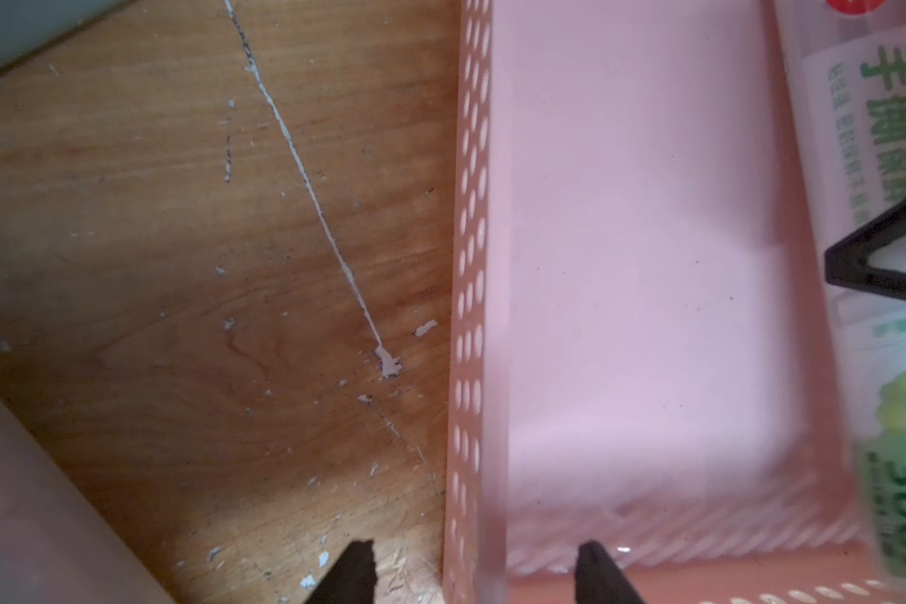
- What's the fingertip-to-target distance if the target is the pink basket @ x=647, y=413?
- 0.120 meters
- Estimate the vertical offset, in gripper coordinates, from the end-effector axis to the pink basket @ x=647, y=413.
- down 0.027 meters
